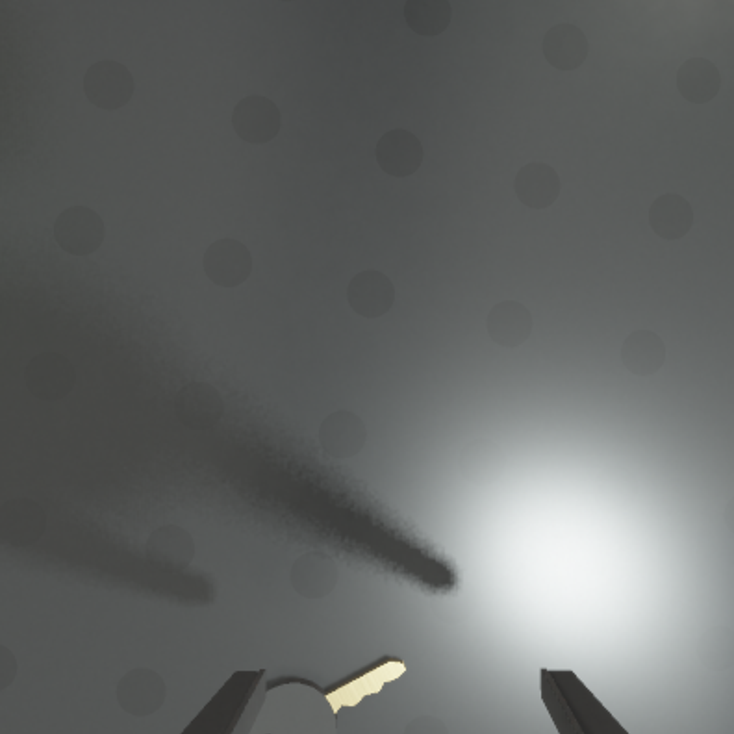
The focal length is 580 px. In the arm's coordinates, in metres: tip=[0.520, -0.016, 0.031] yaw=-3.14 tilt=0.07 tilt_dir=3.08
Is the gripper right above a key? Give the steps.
Key: at (310, 716)
Where the gripper would land: (392, 619)
Offset right in the image ≈ -0.025 m
Offset up in the image ≈ -0.027 m
Image right, in the arm's axes = (cos(yaw), sin(yaw)) = (cos(-3.14), sin(-3.14)) = (-1.000, -0.002)
Image up, in the arm's axes = (-sin(yaw), cos(yaw)) = (0.002, -1.000)
Move = offset right * image right + offset up * image up = -0.025 * (-1.000, -0.002) + (-0.027) * (0.002, -1.000) = (0.025, 0.027) m
Target = tip + move = (0.520, -0.016) + (0.025, 0.027) = (0.545, 0.011) m
Distance to move = sqrt(0.025^2 + 0.027^2) = 0.037 m
Lined up (within 0.02 m)? 0.037 >= 0.02, so no
